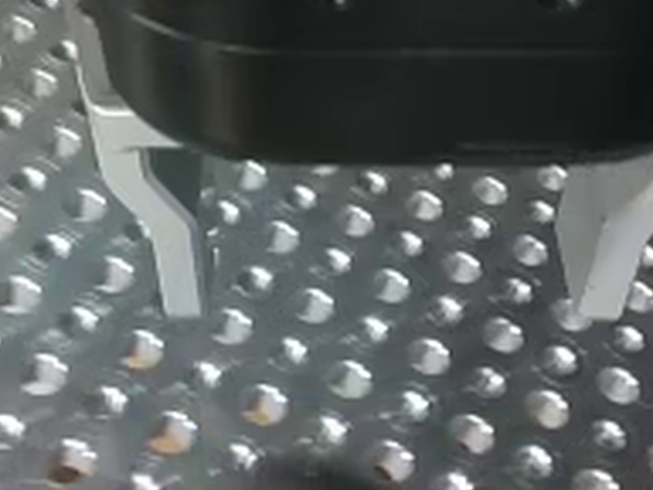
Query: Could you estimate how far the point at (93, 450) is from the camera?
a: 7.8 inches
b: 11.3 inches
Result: a
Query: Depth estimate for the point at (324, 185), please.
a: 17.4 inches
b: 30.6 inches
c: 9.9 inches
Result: c
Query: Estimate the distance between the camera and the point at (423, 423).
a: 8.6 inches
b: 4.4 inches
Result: a
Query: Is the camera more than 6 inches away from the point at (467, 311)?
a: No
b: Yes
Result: b
